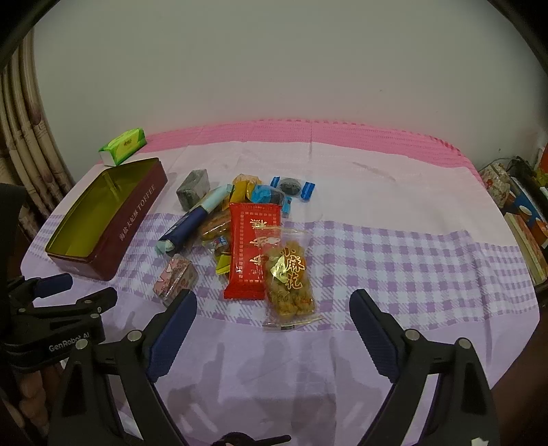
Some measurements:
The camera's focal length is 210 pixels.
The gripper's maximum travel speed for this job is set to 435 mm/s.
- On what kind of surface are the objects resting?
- They are resting on a table covered with a patterned cloth.
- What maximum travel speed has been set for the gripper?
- The maximum travel speed has been set to 435 mm/s.
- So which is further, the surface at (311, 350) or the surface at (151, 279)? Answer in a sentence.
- The surface at (151, 279) is the farther one.
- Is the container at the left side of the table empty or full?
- It appears empty.
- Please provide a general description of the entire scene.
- A cloth-covered table holds a loose group of packaged items, including a red packet and a clear bag of round brownish pieces, with an open container to the left. Black gripper fingers are visible at the lower edge of the view. A plain pale wall stands behind the table, with a curtain at the left and a cluttered area at the right.
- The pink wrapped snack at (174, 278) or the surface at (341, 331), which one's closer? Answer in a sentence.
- The surface at (341, 331) sits closer.
